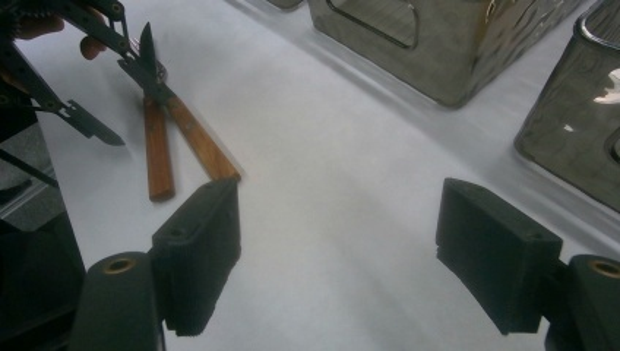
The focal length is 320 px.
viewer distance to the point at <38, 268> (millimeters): 253
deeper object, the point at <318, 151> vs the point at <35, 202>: point at <35, 202>
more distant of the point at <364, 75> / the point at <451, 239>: point at <364, 75>
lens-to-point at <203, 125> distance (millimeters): 245
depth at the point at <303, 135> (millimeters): 219
